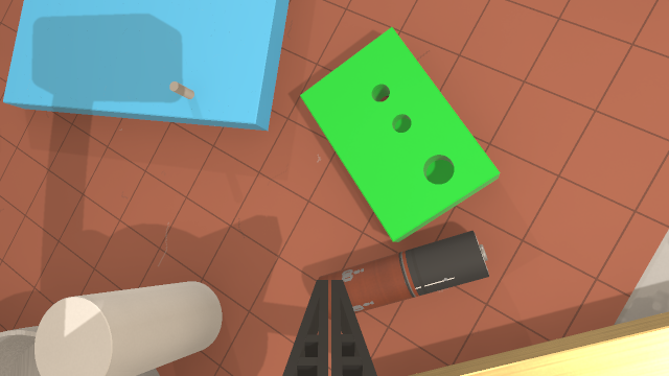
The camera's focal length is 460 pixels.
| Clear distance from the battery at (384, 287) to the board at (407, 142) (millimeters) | 4 |
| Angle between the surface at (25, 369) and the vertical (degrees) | 90 |
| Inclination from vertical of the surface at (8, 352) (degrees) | 7 |
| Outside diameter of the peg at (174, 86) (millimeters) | 5 |
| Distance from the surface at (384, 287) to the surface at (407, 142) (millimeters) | 57 |
